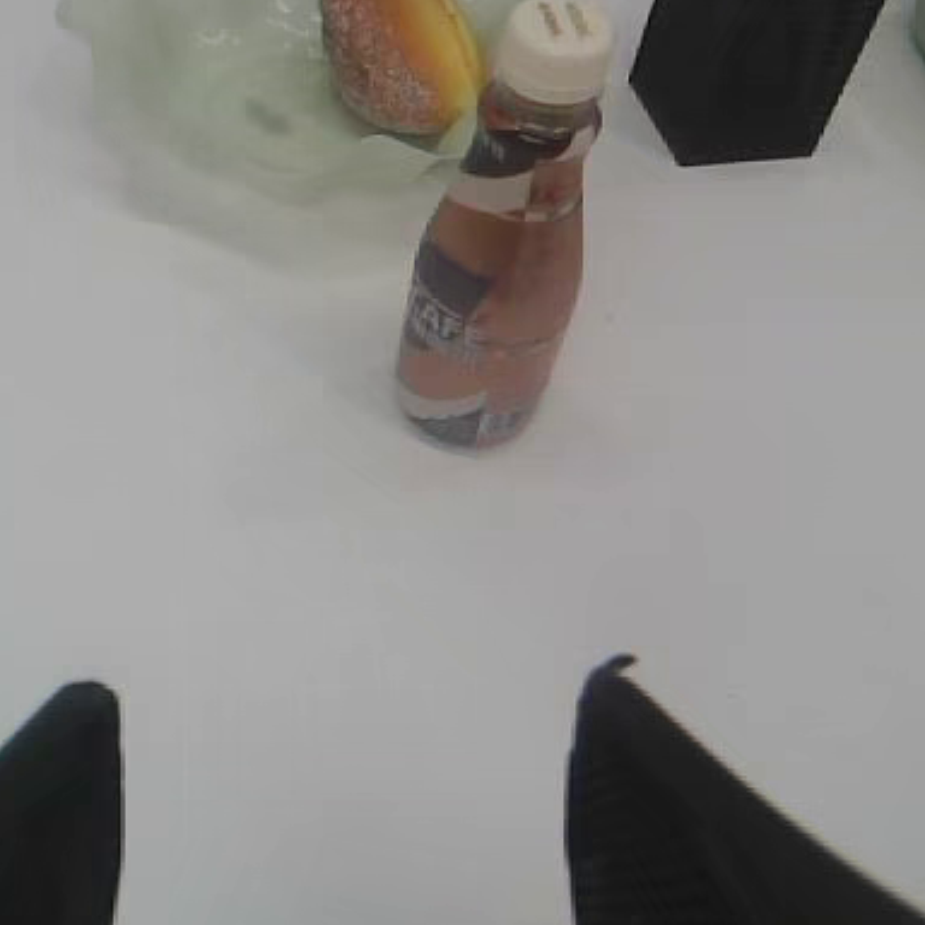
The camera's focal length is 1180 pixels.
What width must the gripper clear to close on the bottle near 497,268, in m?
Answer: 0.048 m
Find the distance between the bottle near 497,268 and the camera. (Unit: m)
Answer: 0.388 m
